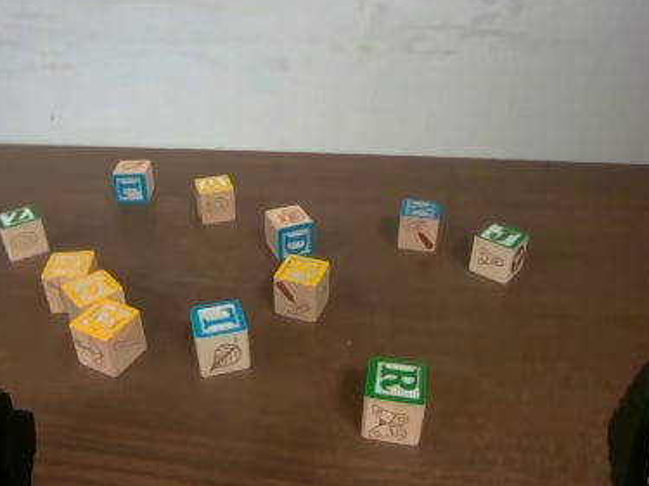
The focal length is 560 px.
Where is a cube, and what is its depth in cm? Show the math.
Position in the image: (395, 400)
Endpoints: (389, 442), (400, 360)
Size in the image = sqrt((400 - 389)^2 + (442 - 360)^2) = 83 px
Physical size: about 4.2 cm
Depth = focal length * physical size / size in the image = 560 * 4.2 / 83 = 28.3 cm
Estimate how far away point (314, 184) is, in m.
0.564
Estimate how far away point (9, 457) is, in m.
0.086
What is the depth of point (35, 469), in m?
0.281
